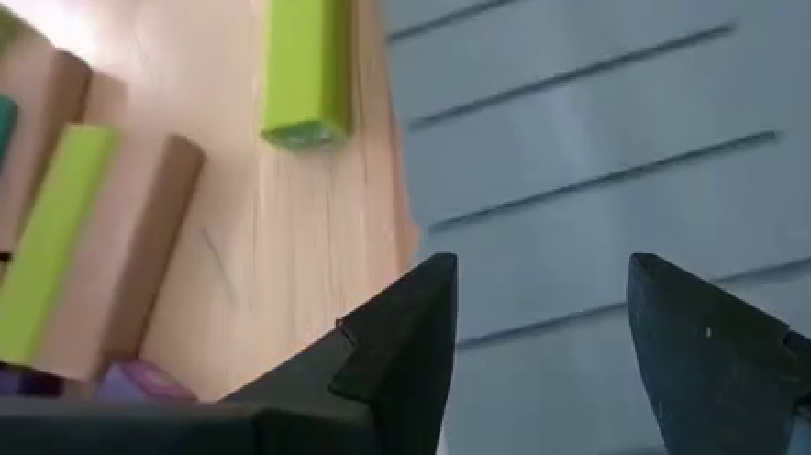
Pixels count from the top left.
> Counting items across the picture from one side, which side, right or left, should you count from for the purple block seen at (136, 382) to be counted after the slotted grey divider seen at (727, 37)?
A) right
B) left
A) right
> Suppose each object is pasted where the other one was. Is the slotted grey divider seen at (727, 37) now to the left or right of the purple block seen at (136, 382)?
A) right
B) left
B) left
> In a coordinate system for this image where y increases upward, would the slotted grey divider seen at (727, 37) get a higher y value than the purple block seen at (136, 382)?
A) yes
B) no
A) yes
